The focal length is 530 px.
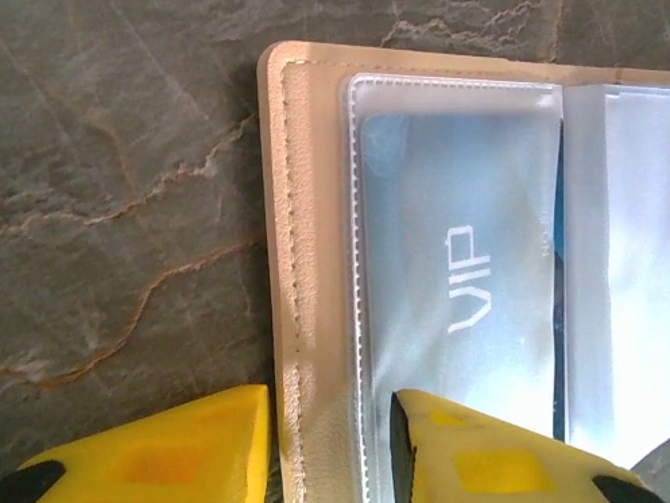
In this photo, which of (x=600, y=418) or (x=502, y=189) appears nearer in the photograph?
(x=502, y=189)

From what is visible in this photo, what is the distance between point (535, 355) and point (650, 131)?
2.58 inches

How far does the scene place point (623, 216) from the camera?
0.427 ft

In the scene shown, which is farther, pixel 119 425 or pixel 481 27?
pixel 481 27

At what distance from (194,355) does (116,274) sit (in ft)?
0.062

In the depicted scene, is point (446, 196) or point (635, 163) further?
point (635, 163)

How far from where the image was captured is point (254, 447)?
85 millimetres

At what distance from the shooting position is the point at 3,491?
6.2 cm

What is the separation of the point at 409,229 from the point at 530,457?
42mm

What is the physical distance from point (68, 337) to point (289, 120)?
4.8 centimetres

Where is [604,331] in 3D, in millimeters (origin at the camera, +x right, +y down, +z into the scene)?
(65, 19, 130)

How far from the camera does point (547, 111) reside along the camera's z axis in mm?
113

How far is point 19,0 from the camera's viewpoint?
0.071m

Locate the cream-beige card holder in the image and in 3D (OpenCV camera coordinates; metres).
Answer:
(297, 238), at (-0.006, -0.002, 0.088)

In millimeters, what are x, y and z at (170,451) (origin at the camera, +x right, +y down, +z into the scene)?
(-22, 27, 73)

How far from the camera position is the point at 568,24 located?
128 millimetres

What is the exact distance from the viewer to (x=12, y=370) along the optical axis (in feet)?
0.247

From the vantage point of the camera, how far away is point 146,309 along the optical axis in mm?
84
